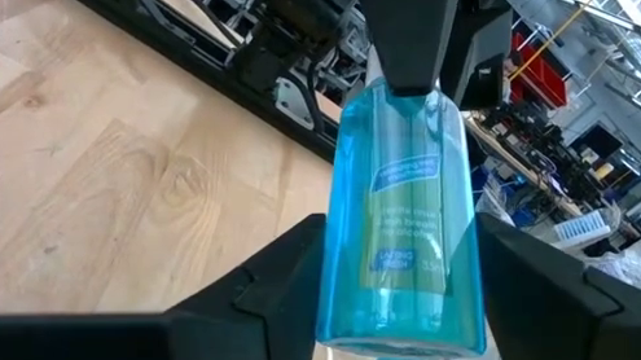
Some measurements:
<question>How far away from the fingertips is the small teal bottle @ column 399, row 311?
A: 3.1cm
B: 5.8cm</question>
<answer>A</answer>
